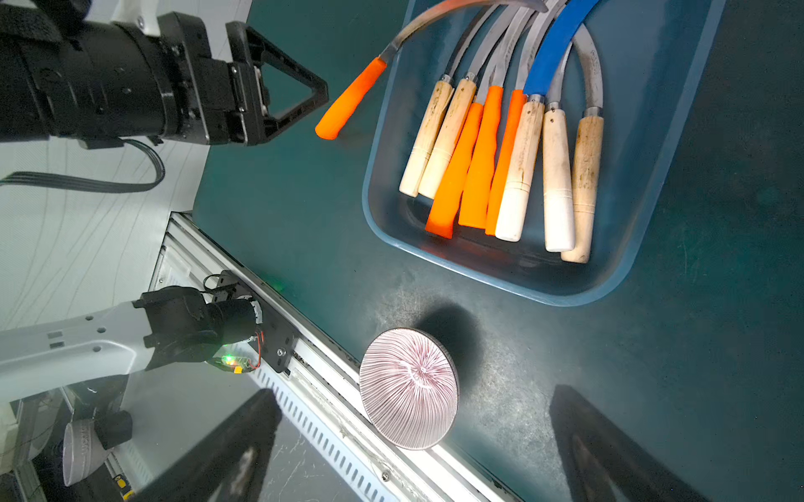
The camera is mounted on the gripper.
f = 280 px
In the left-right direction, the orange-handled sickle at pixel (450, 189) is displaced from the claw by 4.7 centimeters to the right.
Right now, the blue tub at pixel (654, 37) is 36.6 centimeters from the gripper tips.
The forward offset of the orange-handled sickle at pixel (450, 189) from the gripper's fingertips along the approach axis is 24.5 centimeters.
